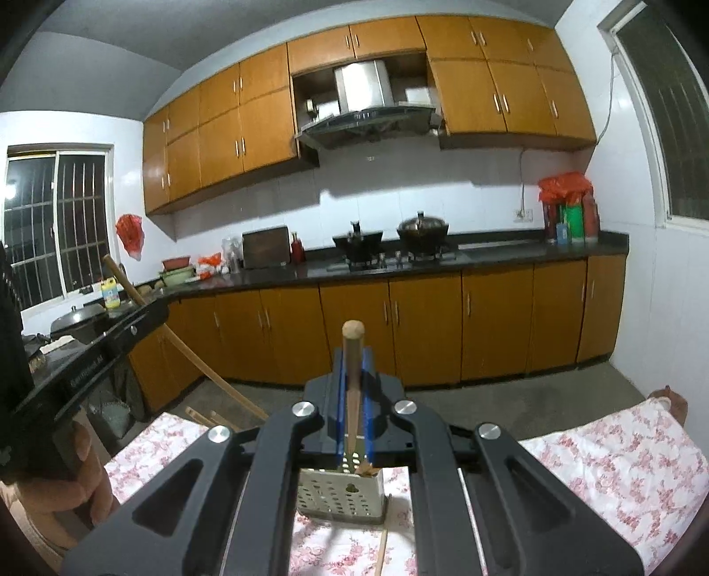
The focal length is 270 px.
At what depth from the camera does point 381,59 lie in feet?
4.20

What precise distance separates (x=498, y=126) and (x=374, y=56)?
35.00 inches

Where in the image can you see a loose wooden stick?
(381, 550)

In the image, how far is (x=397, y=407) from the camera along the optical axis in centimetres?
7.8

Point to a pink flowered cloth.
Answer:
(621,465)

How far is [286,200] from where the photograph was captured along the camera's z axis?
1.99m

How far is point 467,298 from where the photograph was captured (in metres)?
1.32

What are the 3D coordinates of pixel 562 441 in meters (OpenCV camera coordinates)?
(0.382, 0.277, 0.326)

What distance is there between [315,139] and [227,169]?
2.144ft

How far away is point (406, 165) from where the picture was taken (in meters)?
1.75

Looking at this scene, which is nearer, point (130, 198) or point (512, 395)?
point (512, 395)

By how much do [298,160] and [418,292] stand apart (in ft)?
3.65

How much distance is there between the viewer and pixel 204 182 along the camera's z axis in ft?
5.57

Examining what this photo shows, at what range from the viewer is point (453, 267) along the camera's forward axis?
4.270 feet

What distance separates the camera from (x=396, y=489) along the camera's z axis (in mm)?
338

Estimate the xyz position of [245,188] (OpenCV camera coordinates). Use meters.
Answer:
(-0.893, -0.835, 2.044)

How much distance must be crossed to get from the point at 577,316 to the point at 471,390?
79.2cm

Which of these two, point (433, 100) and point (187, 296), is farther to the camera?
point (187, 296)

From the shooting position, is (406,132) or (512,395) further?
(406,132)
